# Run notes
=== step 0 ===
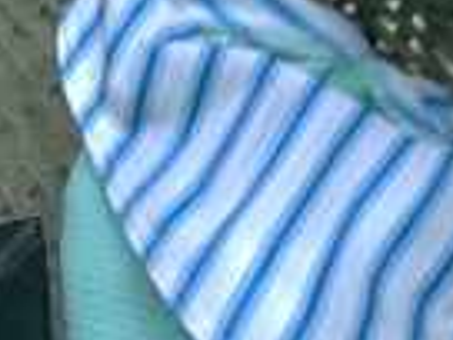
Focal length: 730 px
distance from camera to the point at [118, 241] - 181 millimetres
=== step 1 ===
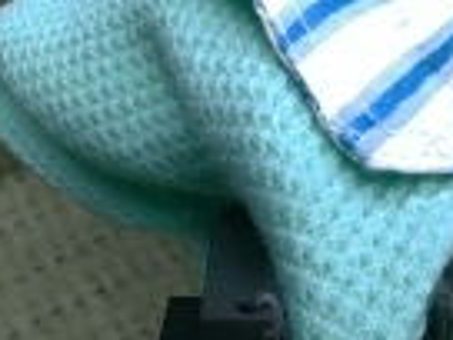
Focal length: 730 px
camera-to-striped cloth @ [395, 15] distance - 102 millimetres
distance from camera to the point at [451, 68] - 99 millimetres
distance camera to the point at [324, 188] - 85 millimetres
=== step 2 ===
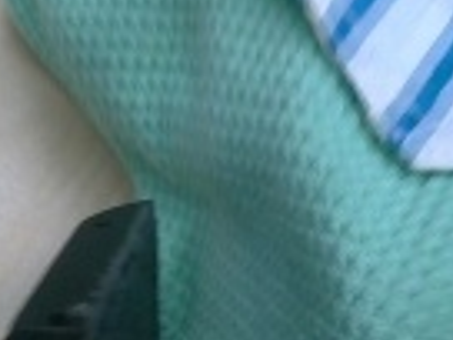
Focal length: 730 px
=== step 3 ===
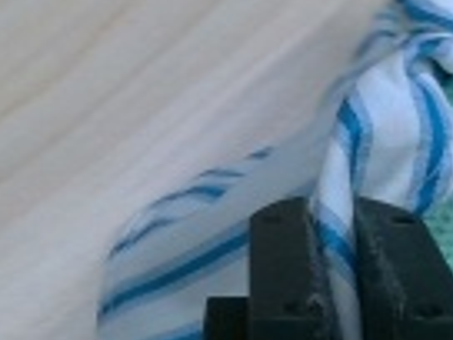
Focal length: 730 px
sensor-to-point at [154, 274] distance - 157 millimetres
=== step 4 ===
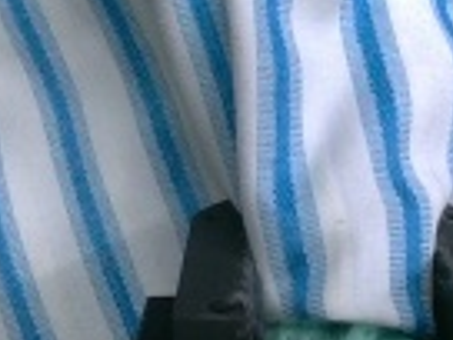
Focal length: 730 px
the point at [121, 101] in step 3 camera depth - 192 millimetres
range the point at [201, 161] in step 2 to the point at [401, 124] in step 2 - 28 millimetres
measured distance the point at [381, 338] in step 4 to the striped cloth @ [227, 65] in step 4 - 40 millimetres
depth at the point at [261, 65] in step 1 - 90 millimetres
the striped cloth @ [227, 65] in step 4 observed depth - 95 millimetres
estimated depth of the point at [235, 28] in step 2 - 108 millimetres
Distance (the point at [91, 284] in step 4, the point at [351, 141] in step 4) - 45 millimetres
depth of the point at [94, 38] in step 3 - 201 millimetres
